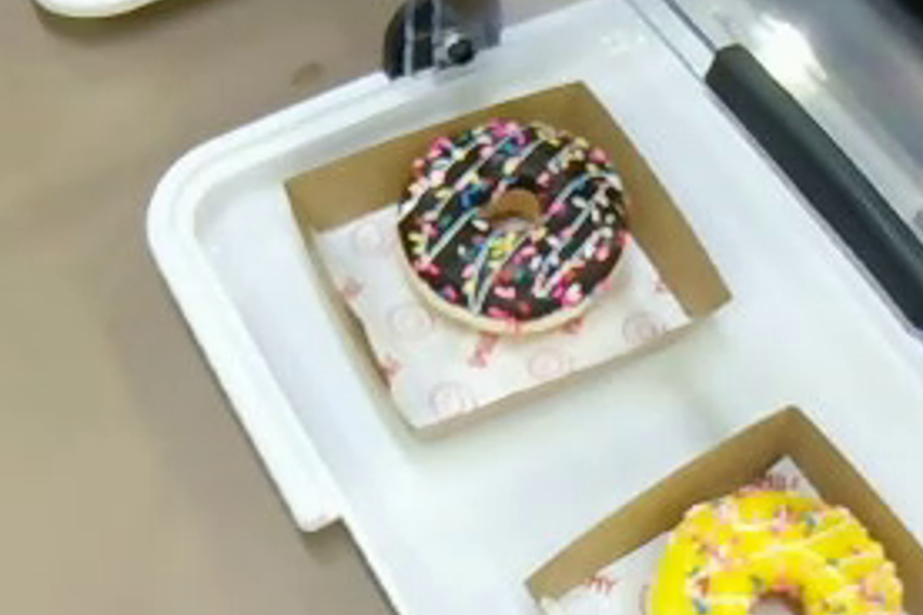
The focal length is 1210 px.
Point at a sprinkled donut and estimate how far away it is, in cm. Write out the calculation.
Pixel: (513, 212)
Edge pixels: (399, 227), (627, 227)
Size in pixels = 627 − 399 = 228 px
Physical size ≈ 9.0 cm
Distance from the camera = focal length × physical size ÷ size in pixels = 1210 × 9.0 ÷ 228 = 47.8 cm
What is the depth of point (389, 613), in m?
0.438
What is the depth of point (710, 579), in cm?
41.4
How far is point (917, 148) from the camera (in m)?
0.317
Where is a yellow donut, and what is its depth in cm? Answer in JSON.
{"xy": [750, 546], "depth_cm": 41.9}
